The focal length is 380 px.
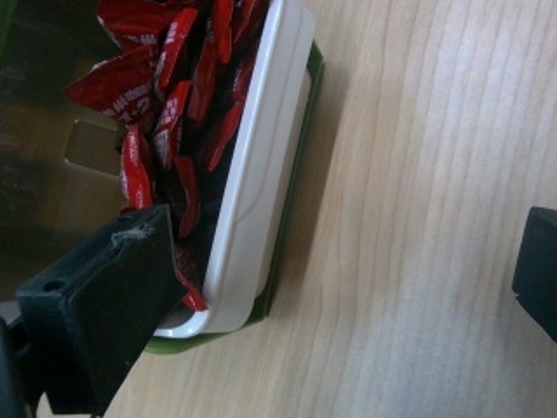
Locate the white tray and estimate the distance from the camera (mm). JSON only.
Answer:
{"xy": [256, 175], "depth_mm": 128}

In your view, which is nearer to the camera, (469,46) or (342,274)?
(469,46)

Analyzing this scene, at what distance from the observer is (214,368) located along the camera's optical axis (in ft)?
0.744

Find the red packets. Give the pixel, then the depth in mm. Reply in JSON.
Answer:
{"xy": [161, 96], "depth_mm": 132}

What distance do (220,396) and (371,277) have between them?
12.3 cm

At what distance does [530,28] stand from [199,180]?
0.129m

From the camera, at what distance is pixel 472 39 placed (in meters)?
0.141

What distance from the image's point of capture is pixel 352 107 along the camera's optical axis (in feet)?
0.592

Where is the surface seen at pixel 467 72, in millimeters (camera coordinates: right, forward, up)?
(73, 140, 53)

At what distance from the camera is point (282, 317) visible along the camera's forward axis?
19.2 centimetres

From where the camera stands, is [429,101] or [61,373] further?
[429,101]

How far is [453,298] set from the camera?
0.131 m

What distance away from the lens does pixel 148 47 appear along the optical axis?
0.132 metres

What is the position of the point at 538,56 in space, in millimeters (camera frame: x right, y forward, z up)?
(89, 122, 52)

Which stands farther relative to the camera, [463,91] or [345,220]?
[345,220]

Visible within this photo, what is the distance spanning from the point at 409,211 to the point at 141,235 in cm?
10.6

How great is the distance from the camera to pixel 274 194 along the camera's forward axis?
0.448 ft

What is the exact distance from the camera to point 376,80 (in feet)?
0.565

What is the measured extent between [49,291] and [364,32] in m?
0.174
